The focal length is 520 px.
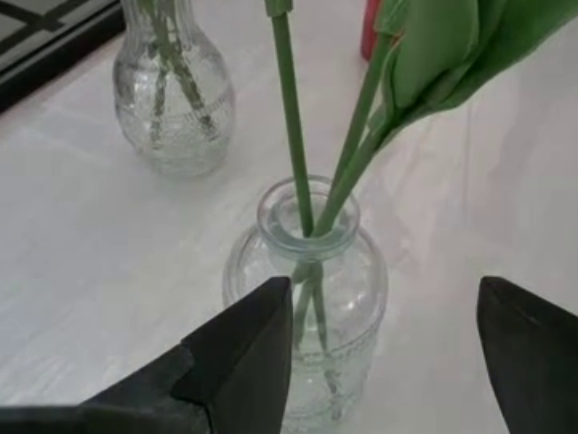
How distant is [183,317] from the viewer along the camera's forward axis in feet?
0.947

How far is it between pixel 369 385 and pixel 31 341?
17.6 centimetres

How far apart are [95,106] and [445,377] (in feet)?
1.034

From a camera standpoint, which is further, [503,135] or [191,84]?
[503,135]

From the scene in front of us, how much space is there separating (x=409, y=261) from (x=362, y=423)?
4.03 inches

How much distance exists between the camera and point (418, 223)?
13.09 inches

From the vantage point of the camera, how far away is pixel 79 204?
0.342 m

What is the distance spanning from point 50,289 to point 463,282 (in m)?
0.236

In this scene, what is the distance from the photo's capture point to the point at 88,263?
312 millimetres

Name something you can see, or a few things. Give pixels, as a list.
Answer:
- glass vase (306,305)

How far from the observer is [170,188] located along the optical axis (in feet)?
1.154

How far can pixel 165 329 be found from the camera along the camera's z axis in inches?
11.20

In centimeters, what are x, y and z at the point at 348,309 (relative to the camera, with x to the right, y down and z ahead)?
(2.2, 3.3, 18.5)

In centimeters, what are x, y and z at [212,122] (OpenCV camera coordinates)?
(-4.8, -6.0, 33.6)

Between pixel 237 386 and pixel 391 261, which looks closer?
pixel 237 386

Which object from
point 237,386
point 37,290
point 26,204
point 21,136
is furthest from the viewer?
point 21,136

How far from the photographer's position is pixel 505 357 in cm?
8.9

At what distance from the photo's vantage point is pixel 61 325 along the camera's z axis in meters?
0.287
